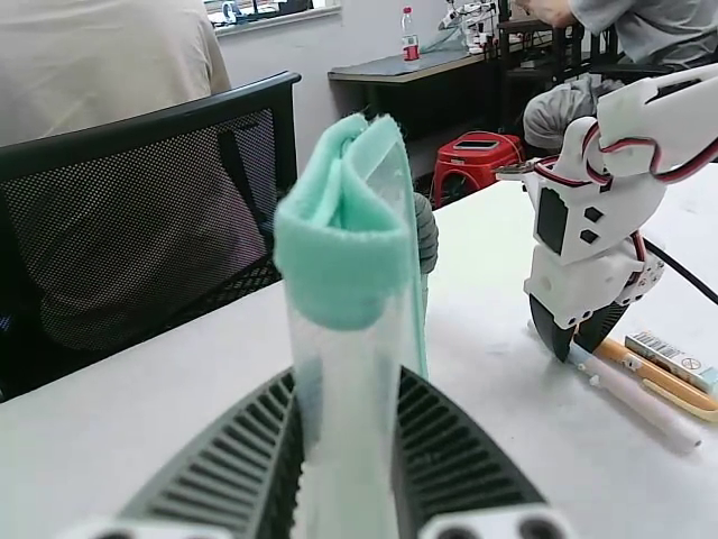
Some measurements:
The pen located at <634, 399> has a depth from the camera of 32 centimeters.
The range from the camera to pixel <152, 348> is 45 centimeters.
Of pixel <562, 384> and pixel <573, 454>, the shallower in depth is pixel <573, 454>.
